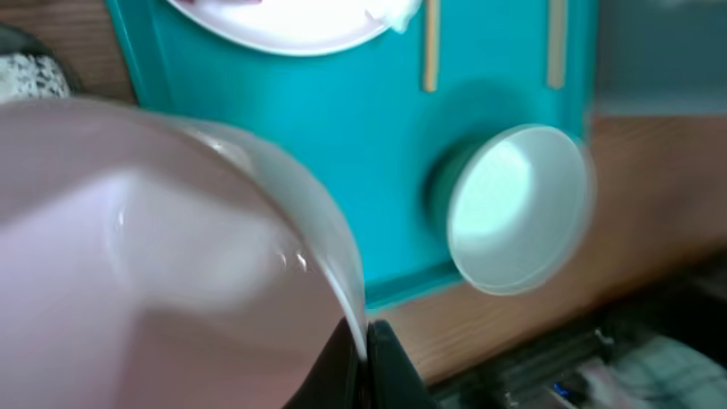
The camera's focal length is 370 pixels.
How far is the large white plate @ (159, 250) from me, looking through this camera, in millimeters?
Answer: 138 millimeters.
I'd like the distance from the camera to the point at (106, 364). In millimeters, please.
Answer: 126 millimeters.
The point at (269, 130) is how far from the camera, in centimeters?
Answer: 22.6 centimeters.
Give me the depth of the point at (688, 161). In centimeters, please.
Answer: 37.5 centimeters.
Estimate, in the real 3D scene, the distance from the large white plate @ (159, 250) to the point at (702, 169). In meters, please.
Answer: 0.503 meters.
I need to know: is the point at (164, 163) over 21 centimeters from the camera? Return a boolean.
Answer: False
